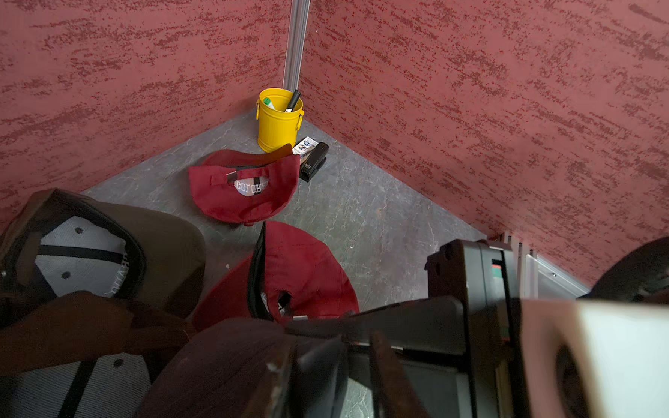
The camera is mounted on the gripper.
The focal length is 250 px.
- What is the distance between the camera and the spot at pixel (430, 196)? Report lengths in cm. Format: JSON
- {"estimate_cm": 74.1}
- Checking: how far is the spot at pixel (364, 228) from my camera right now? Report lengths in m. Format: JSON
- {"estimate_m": 0.561}
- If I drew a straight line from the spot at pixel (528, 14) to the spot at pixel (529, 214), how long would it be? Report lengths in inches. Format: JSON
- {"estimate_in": 16.0}
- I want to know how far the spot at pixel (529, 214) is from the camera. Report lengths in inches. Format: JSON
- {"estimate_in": 24.5}
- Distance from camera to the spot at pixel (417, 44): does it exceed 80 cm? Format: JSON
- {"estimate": false}
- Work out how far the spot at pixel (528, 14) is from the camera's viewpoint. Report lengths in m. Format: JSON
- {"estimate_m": 0.442}
